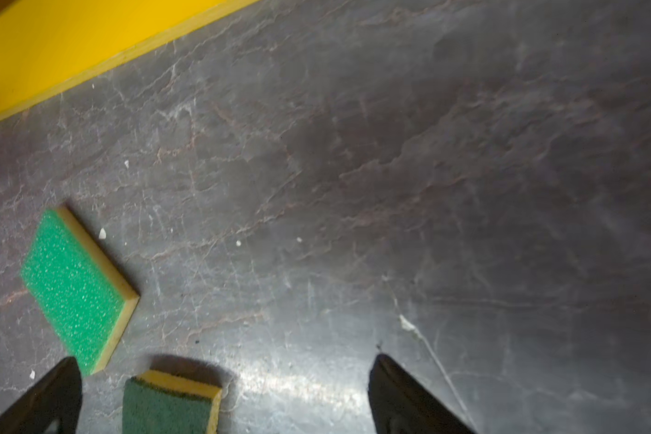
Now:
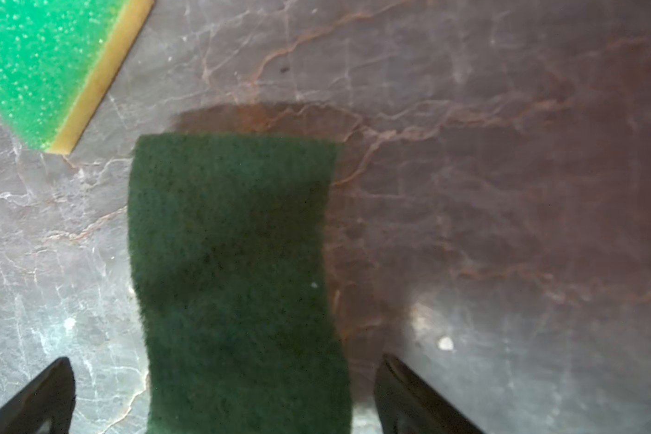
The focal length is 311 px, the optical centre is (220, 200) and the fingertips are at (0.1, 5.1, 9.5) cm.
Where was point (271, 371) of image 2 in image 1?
out of view
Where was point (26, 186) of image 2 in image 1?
[85, 381]
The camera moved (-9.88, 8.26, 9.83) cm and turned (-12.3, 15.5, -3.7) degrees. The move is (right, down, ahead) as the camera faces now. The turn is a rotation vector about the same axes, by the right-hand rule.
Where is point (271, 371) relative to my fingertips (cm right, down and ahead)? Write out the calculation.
Same point in image 1: out of view, so can't triangulate
Depth by eye ≈ 9.9 cm
Right of the camera ≈ 1.6 cm
Down from the camera ≈ 5.1 cm
Offset = (right, down, depth) - fingertips = (1.6, 5.1, 9.9) - (0.1, 5.1, 9.5) = (1.5, 0.0, 0.4) cm
Between the fingers? yes
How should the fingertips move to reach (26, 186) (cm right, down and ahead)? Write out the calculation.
Same point in image 1: (85, 381)
Lens distortion: small, but non-square pixels can throw off triangulation
Depth by eye ≈ 14.4 cm
Right of the camera = (x - centre x) × depth / focal length = (26 - 220) × 14.4 / 311 = -9.0 cm
Down from the camera = (y - centre y) × depth / focal length = (186 - 200) × 14.4 / 311 = -0.6 cm
Offset = (right, down, depth) - fingertips = (-9.0, -0.6, 14.4) - (0.1, 5.1, 9.5) = (-9.1, -5.7, 4.9) cm
Between the fingers? no
